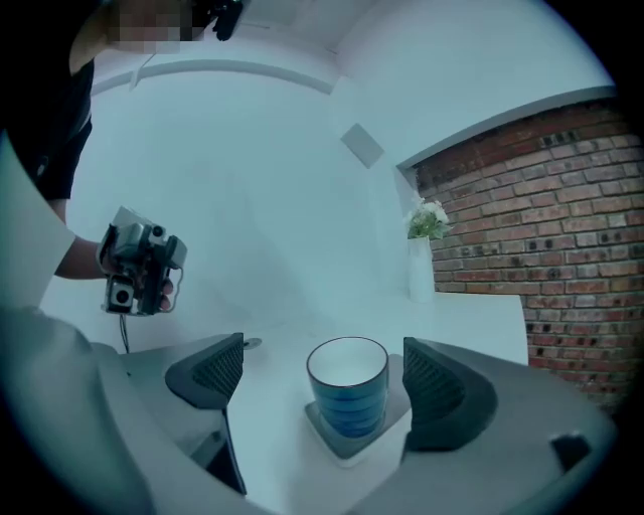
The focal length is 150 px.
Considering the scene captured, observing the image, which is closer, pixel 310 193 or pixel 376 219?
pixel 310 193

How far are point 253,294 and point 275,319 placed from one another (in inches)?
4.63

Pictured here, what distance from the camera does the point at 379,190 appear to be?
71.2 centimetres

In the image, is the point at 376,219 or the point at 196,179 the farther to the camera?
the point at 376,219

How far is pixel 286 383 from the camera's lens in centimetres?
20.8

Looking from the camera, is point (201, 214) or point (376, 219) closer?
point (201, 214)

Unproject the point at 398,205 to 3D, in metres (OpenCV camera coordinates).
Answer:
(0.353, -0.241, 0.638)

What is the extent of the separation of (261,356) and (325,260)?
0.408 metres

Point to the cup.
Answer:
(348, 393)

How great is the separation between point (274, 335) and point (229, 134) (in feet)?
2.488

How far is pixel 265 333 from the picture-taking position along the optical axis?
42.5 cm

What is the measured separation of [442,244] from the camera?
2.075 feet

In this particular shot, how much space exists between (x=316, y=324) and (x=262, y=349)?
7.31 inches

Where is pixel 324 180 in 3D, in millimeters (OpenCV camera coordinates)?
(9, -344, 631)

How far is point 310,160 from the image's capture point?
607mm

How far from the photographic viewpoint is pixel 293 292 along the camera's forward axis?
1.758 feet

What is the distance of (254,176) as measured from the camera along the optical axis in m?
0.494

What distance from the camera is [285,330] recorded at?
0.443 meters
